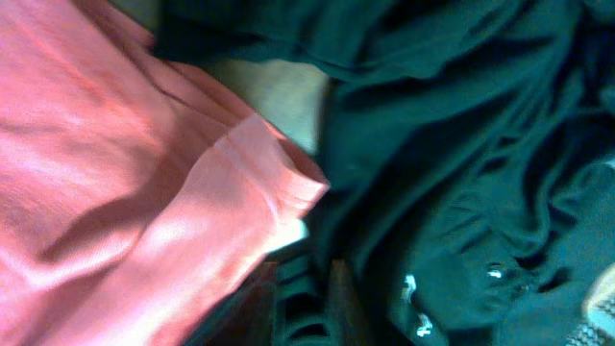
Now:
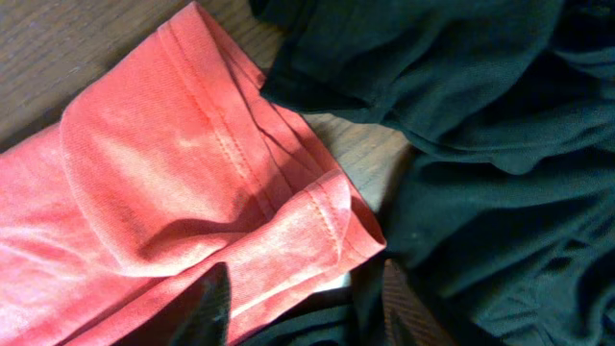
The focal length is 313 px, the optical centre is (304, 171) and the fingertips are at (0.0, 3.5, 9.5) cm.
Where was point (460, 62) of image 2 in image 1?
out of view
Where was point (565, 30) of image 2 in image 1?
out of view
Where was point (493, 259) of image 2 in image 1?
[430, 173]
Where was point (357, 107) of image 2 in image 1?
[252, 42]
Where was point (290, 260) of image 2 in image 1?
[219, 230]
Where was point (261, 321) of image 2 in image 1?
[221, 294]
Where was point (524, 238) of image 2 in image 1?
[456, 146]
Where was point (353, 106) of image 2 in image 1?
[247, 42]
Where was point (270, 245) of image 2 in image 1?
[192, 218]
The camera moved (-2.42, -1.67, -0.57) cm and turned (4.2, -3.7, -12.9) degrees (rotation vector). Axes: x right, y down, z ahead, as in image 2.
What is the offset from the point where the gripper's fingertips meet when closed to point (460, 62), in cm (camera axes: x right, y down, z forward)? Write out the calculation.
Match in image 1: out of view, so can't triangulate
Estimated depth ≈ 12.8 cm
Right of the camera = (x - centre x) × depth / focal length = (460 - 304) × 12.8 / 313 = 6.4 cm
Down from the camera = (y - centre y) × depth / focal length = (62 - 171) × 12.8 / 313 = -4.5 cm
Offset = (right, down, depth) - fingertips = (6.4, -4.5, 12.8) - (0.0, 3.5, 9.5) = (6.4, -8.0, 3.3) cm
Between the fingers? no
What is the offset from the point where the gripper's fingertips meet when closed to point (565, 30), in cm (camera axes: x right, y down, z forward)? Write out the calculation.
Match in image 1: out of view, so can't triangulate
Estimated depth ≈ 12.2 cm
Right of the camera ≈ 10.3 cm
Down from the camera ≈ -5.6 cm
Offset = (right, down, depth) - fingertips = (10.3, -5.6, 12.2) - (0.0, 3.5, 9.5) = (10.3, -9.1, 2.7) cm
Between the fingers? no
